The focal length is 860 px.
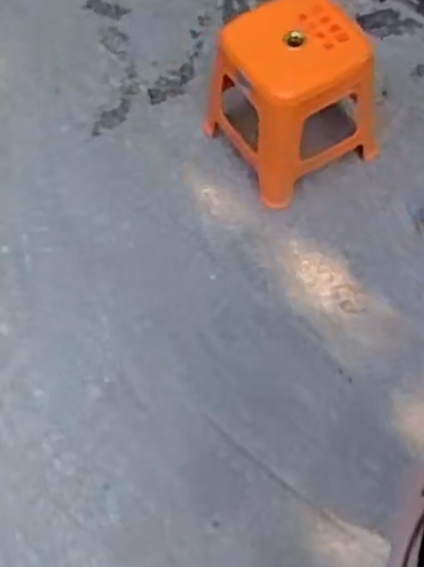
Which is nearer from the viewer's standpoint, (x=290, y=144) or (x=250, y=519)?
(x=250, y=519)

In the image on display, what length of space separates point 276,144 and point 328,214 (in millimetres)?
220

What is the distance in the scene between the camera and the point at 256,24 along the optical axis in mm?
1738

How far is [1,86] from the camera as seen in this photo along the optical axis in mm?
2049

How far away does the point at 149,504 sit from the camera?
5.213ft

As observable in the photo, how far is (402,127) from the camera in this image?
2.018 metres

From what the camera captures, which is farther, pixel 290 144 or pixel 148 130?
pixel 148 130

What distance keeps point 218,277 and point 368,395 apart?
39.3cm

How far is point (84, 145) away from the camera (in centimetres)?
197.3

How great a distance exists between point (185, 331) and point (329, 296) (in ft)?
1.014

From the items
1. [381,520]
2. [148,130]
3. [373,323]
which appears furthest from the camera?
[148,130]

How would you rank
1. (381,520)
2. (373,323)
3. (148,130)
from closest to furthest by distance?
(381,520) → (373,323) → (148,130)

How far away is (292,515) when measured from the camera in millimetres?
1584

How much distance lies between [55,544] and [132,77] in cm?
110.6

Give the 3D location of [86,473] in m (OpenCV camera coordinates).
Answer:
(-0.236, 0.355, 1.621)

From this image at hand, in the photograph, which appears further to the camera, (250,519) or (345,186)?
(345,186)

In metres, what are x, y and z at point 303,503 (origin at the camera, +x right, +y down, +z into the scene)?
(0.167, 0.403, 1.597)

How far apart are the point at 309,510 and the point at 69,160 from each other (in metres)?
0.932

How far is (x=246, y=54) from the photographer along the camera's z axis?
5.609 ft

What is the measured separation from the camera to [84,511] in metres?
1.584

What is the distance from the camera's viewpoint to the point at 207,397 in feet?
5.563

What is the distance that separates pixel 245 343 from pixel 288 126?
0.446 m

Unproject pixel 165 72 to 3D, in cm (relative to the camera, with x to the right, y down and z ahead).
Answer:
(-11.4, -51.5, 209.3)
